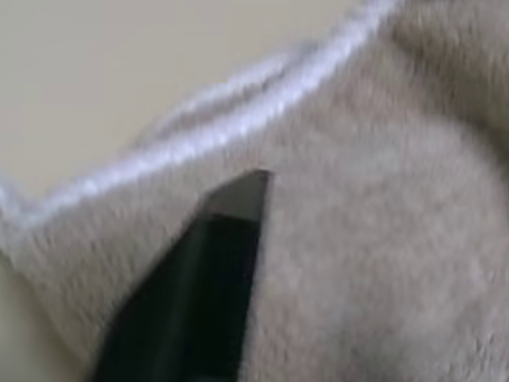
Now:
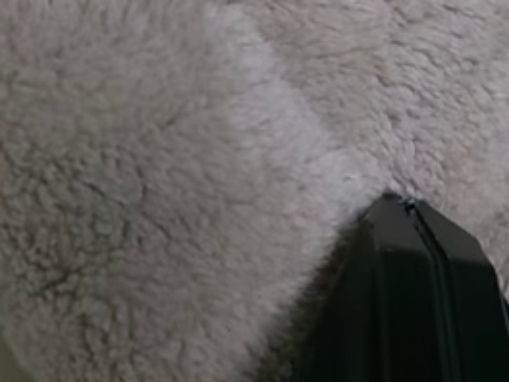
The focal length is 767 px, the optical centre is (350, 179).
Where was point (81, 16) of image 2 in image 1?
hidden
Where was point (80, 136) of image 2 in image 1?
hidden
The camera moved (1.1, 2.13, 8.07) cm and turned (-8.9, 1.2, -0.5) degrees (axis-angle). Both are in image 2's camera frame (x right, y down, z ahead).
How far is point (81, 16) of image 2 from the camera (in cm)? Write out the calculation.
Match in image 1: hidden, so can't triangulate
Estimated depth: about 15.8 cm
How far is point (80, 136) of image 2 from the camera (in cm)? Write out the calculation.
Match in image 1: hidden, so can't triangulate
Estimated depth: about 14.9 cm
